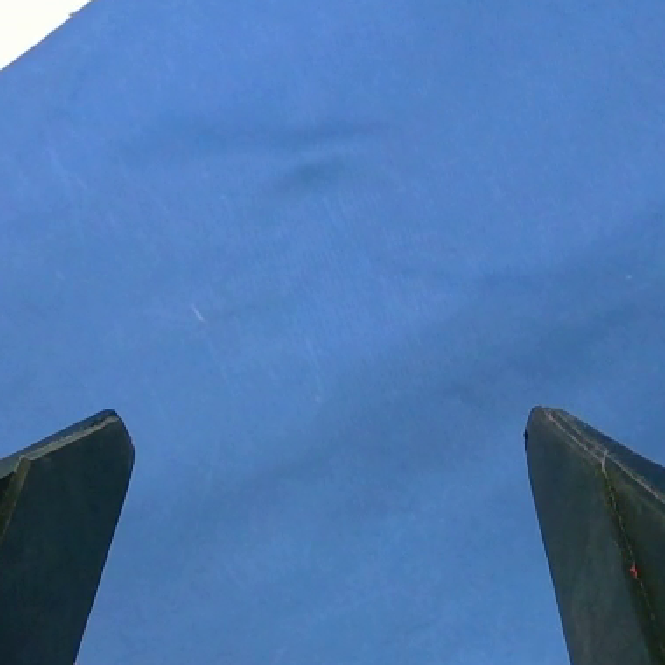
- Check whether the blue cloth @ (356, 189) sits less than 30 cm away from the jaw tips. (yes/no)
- Yes
